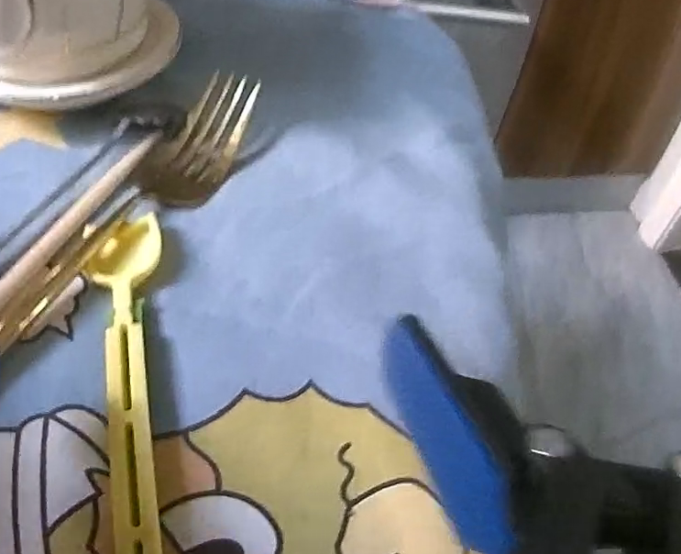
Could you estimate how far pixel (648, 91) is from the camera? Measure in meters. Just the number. 0.840
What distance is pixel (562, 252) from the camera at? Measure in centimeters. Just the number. 98.5
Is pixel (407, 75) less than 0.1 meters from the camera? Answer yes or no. No.
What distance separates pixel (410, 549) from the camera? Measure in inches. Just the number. 4.9
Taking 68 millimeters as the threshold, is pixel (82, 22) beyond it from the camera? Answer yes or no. Yes.
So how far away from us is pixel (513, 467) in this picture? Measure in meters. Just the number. 0.079
